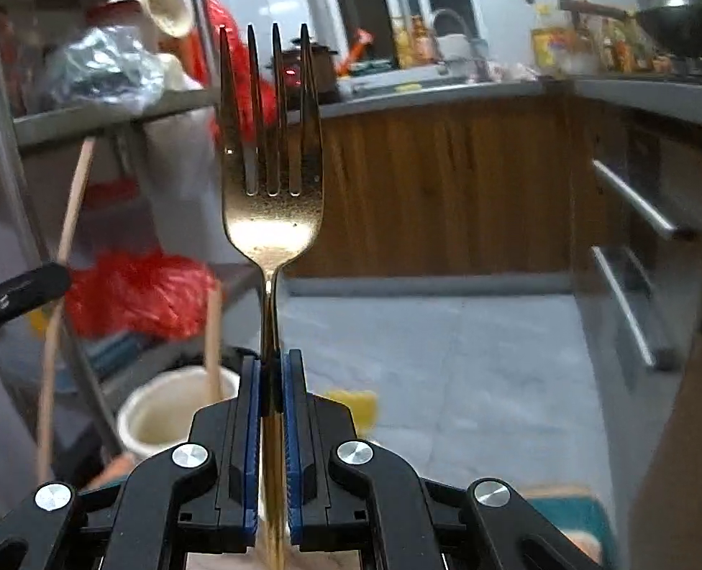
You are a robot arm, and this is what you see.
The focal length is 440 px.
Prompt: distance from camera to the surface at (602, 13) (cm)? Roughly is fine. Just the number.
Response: 77

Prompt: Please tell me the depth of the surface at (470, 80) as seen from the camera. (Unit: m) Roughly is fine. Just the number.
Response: 1.70

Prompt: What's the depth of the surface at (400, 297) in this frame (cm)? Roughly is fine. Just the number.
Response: 180

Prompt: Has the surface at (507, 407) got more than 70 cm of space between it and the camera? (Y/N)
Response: Y

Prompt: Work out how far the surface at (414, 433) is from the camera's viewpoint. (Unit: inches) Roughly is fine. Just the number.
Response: 44

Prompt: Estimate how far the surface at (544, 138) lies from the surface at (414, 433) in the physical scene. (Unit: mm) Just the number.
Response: 1043

